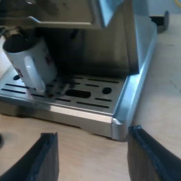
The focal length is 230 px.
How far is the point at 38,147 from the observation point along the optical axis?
0.111 m

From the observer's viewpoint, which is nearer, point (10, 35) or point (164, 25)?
point (10, 35)

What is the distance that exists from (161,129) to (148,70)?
0.526 feet

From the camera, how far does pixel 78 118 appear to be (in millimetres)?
431

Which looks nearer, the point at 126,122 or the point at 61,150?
the point at 126,122

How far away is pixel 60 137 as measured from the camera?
0.463m

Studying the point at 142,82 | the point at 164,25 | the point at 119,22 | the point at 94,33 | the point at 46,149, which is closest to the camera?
the point at 46,149

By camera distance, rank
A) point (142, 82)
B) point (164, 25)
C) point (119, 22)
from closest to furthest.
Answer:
point (119, 22)
point (142, 82)
point (164, 25)

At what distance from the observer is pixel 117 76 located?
468 mm

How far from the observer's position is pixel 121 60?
454 mm

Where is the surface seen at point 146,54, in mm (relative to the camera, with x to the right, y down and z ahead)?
(119, -76, 499)

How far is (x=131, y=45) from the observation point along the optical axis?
1.387 ft

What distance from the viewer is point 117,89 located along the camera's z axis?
44.3 centimetres

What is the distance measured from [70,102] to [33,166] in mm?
353

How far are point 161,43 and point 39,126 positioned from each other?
14.47 inches

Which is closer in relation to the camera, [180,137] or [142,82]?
[180,137]

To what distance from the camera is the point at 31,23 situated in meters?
0.319

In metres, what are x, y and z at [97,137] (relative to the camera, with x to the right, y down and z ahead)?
(0.014, 0.091, 0.446)

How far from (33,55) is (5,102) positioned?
132mm

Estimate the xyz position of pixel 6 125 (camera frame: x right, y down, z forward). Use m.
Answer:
(-0.187, 0.077, 0.514)

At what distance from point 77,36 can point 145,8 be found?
142 millimetres

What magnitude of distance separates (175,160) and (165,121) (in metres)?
0.375

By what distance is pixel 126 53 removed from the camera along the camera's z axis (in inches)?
17.22
